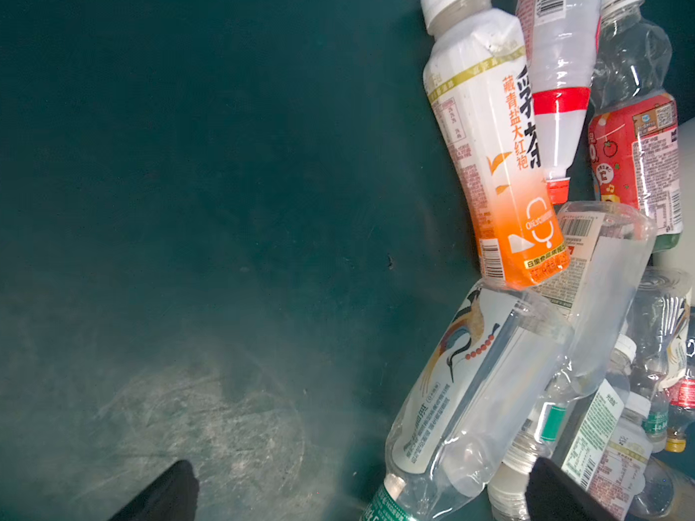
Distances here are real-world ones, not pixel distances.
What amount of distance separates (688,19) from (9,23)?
59.8cm

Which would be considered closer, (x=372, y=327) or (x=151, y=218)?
(x=151, y=218)

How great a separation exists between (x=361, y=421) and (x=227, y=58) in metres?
0.214

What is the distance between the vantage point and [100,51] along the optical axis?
0.498 ft

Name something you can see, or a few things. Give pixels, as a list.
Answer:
- clear green-banded bottle (472, 403)

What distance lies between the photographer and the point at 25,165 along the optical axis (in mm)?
144

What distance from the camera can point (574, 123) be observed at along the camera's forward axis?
0.763 feet

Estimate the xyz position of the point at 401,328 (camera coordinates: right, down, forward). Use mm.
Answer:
(38, 45, 231)

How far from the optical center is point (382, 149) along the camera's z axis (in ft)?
0.702

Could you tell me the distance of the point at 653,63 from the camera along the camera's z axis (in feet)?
0.853

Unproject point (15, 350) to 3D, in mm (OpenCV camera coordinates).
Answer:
(-139, 35, 145)

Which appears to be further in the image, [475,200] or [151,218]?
[475,200]

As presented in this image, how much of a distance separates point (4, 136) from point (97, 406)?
113 mm

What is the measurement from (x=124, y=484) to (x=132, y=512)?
12.2cm

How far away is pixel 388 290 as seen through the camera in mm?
224

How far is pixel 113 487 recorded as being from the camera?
16.3cm

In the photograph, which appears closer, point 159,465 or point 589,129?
point 159,465

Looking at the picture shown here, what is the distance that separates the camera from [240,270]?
0.182m
